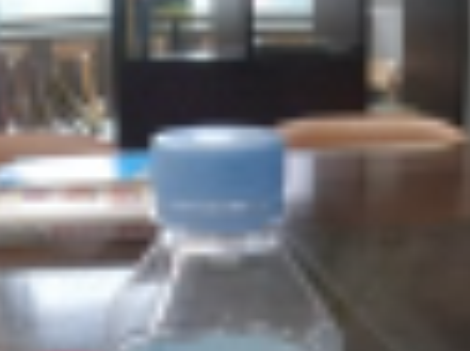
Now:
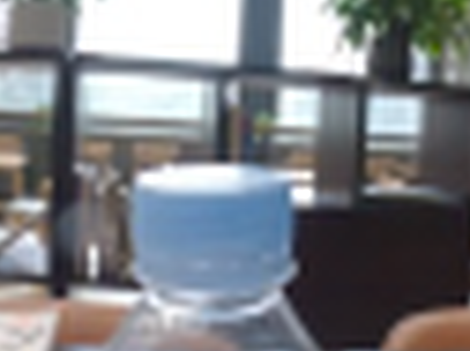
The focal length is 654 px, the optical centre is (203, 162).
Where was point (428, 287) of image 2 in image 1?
hidden
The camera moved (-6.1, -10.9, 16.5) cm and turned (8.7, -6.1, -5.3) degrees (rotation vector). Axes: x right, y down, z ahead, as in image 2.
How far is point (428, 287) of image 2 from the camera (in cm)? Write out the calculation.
Same point in image 1: hidden, so can't triangulate
Estimated depth ≈ 170.2 cm
